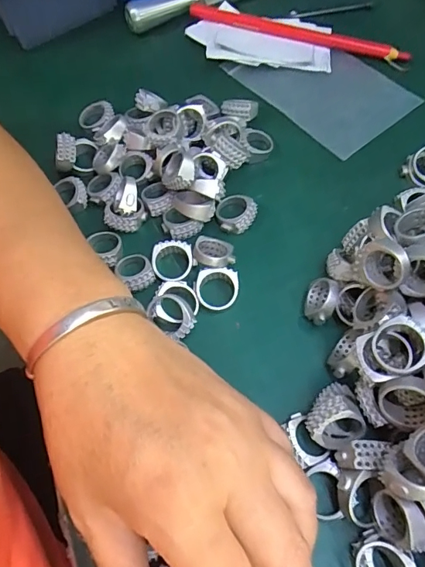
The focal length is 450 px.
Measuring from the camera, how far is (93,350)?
6.84 inches

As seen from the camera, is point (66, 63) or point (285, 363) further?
point (66, 63)

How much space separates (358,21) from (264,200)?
17.9 cm

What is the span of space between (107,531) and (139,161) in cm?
21.0

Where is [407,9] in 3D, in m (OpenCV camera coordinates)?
(0.149, -0.209, 0.346)

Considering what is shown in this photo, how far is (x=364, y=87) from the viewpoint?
316mm

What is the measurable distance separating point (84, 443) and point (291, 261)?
153 mm

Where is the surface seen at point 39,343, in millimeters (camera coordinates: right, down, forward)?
(-68, 23, 177)

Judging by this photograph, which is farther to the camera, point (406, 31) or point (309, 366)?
point (406, 31)

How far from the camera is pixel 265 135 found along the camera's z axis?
29.1 cm

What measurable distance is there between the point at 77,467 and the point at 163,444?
35 millimetres

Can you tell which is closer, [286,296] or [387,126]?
[286,296]

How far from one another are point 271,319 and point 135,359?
0.095m

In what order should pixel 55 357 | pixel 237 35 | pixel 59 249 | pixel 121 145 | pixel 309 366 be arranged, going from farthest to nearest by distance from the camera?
1. pixel 237 35
2. pixel 121 145
3. pixel 309 366
4. pixel 59 249
5. pixel 55 357

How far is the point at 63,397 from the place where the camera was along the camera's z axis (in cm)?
16.6

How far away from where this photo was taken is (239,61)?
1.055 ft

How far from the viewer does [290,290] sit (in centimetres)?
25.5

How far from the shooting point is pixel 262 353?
0.238m

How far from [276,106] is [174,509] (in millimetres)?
256

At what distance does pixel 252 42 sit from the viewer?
0.325m

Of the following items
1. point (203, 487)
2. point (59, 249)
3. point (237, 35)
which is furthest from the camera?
point (237, 35)

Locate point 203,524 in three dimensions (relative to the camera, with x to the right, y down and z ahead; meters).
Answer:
(-0.003, 0.078, 0.150)

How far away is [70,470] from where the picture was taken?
0.543ft
